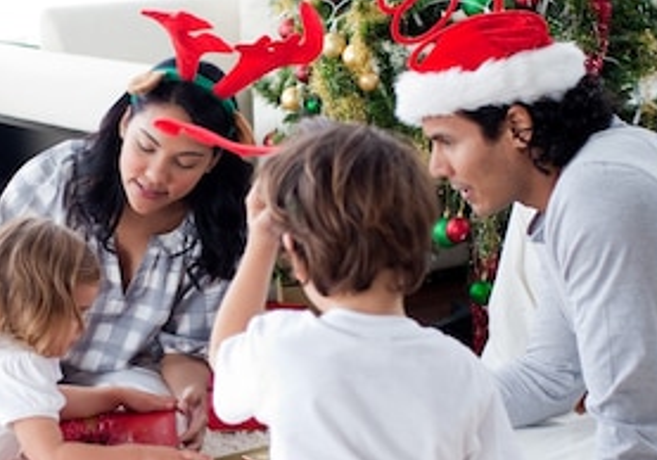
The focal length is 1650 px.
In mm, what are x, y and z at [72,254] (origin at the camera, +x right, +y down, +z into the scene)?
(-381, 37, 2448)

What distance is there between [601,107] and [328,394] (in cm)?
65

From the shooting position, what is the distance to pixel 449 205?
3.36m

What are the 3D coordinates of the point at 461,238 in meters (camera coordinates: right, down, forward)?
(0.26, 0.02, 3.27)

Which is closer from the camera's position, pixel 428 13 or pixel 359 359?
pixel 359 359

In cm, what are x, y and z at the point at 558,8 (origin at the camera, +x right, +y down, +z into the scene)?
(45, -43, 327)

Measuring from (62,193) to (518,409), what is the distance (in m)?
0.88

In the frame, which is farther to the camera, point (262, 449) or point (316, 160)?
point (262, 449)

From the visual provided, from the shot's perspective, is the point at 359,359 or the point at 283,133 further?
the point at 283,133

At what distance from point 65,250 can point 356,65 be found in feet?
2.91

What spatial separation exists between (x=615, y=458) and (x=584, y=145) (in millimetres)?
421

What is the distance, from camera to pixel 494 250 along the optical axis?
11.1ft

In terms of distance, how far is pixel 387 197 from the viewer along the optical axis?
6.05ft

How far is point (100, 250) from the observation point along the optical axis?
2.88 m

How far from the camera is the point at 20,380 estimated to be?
2404mm

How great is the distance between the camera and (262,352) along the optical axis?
189cm

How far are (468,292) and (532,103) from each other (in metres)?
1.58

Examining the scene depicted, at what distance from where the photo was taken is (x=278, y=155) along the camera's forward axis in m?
1.90

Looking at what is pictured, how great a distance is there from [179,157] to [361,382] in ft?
3.07

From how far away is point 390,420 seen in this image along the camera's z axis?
1863 millimetres

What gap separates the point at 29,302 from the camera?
2404 mm

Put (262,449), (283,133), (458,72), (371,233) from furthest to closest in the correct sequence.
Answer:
(283,133) > (262,449) > (458,72) > (371,233)

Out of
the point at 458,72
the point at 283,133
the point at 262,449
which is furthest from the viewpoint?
the point at 283,133
